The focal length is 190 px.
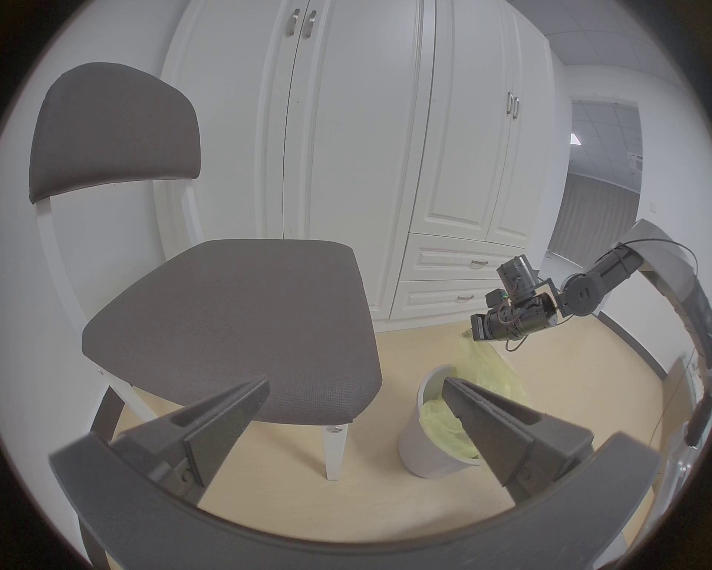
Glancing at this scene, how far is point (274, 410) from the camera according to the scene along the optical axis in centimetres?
11.2

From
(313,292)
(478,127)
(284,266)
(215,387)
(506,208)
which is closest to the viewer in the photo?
(215,387)

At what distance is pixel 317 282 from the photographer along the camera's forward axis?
0.827 ft

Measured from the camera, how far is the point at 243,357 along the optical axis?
0.134 meters

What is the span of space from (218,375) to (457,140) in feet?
2.620

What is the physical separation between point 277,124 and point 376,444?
0.872 m

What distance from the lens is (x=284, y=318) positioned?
18.6 centimetres

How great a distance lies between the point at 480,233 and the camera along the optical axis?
0.698 metres

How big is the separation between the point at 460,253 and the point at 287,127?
2.407 feet

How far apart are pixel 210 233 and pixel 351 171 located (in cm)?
44.2

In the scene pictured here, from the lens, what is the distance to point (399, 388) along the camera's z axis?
0.593 meters

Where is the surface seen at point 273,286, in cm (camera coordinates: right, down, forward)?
(-10.5, 0.1, 23.4)

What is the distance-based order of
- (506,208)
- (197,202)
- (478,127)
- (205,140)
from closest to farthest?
1. (205,140)
2. (197,202)
3. (478,127)
4. (506,208)

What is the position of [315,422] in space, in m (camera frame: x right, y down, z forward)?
(-0.029, 0.097, 0.117)

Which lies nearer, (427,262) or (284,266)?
(284,266)

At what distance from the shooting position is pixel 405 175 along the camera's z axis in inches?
20.73

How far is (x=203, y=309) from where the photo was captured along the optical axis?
0.172 meters

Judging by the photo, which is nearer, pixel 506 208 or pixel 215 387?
pixel 215 387

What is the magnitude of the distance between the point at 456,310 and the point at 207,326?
0.980 metres

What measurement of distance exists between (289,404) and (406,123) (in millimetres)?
671

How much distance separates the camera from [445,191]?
1.900 feet

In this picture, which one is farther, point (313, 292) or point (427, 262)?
point (427, 262)

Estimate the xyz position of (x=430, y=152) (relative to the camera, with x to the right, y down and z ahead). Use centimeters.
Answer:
(23.2, -41.5, 50.3)
